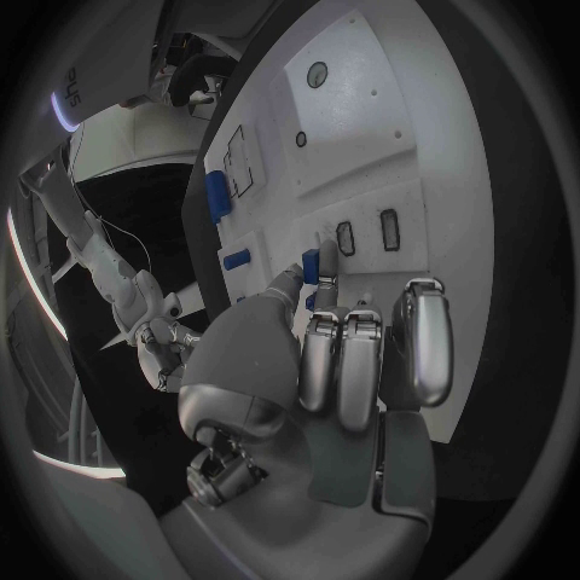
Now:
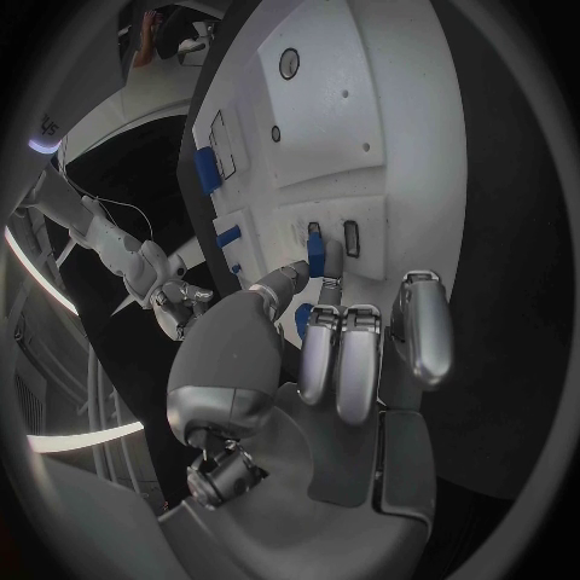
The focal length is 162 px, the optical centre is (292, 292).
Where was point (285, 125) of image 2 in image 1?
[312, 128]
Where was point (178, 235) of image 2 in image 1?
[177, 280]
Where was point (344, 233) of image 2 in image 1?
[381, 226]
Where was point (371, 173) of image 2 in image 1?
[403, 162]
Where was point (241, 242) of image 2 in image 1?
[249, 267]
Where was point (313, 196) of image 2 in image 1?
[341, 198]
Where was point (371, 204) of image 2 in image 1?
[408, 188]
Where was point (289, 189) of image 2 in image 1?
[312, 196]
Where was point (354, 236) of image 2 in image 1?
[393, 226]
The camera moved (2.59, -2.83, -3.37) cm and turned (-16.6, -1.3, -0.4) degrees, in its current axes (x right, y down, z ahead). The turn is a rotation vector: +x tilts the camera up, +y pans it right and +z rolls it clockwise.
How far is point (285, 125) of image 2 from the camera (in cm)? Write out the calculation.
Same point in image 1: (312, 128)
Lens distortion: small
Corrected for the turn = (312, 128) rotated by (16.6, 1.3, 0.4) degrees = (329, -13)
Shift in y = -13 - 125 = -138 px
Pixels from centre = -13 - 292 = -305 px
Depth = (focal length * move down - pixels from centre * move ahead) / shift = (162 * (-2.83) - (-305) * (-3.37)) / (-138) = (-458.46 - 1027.85) / (-138) = -1486.31 / (-138) = 10.8 cm
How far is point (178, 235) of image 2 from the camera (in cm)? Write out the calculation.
Same point in image 1: (177, 280)
Lens distortion: too large to triangulate
Depth: about 118.5 cm
